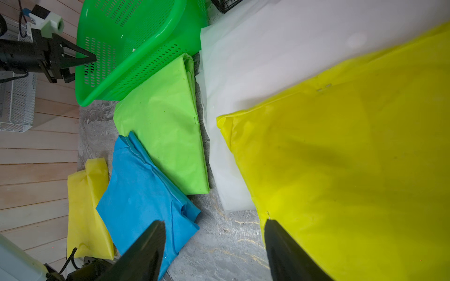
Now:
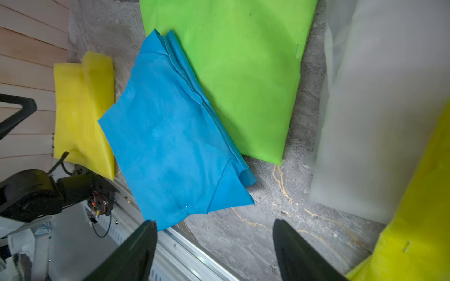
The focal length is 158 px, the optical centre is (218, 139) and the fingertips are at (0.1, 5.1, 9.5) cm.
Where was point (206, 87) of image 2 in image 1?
[154, 158]
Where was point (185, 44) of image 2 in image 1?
[139, 136]
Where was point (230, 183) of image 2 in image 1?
[177, 219]
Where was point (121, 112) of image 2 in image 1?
[110, 195]
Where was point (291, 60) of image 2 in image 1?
[193, 126]
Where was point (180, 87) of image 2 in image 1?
[138, 163]
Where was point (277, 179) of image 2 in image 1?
[214, 204]
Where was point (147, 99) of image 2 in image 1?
[123, 179]
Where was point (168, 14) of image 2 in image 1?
[128, 123]
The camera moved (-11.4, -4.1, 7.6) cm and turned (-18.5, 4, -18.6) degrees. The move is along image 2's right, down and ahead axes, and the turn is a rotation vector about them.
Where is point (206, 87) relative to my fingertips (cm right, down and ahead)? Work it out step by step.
Same point in image 1: (154, 158)
Lens distortion: small
Without the rotation = (154, 158) rotated by (18.5, -4, 18.6) degrees = (144, 82)
Shift in x = 144 - 206 = -62 px
Pixels from centre = 144 - 218 = -74 px
Depth = (focal length · move right - pixels from centre · move ahead) / shift = (158 · (-11.4) - (-74) · 7.6) / (-62) = (-1801.2 - (-562.4)) / (-62) = -1238.8 / (-62) = 20.0 cm
Right of the camera ≈ -1.6 cm
Down from the camera ≈ -6.2 cm
Offset = (right, down, depth) - fingertips = (-1.6, -6.2, 20.0) - (0.1, 5.1, 9.5) = (-1.7, -11.3, 10.5) cm
Between the fingers? no
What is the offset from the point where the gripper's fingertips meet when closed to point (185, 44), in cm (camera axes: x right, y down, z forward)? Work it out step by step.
Same point in image 1: (139, 136)
Lens distortion: small
Without the rotation = (139, 136) rotated by (18.5, -4, 18.6) degrees = (131, 51)
Shift in x = 131 - 185 = -54 px
Pixels from centre = 131 - 218 = -87 px
Depth = (focal length · move right - pixels from centre · move ahead) / shift = (158 · (-11.4) - (-87) · 7.6) / (-54) = (-1801.2 - (-661.2)) / (-54) = -1140 / (-54) = 21.1 cm
Right of the camera ≈ -4.4 cm
Down from the camera ≈ -11.8 cm
Offset = (right, down, depth) - fingertips = (-4.4, -11.8, 21.1) - (0.1, 5.1, 9.5) = (-4.5, -16.9, 11.6) cm
Between the fingers? no
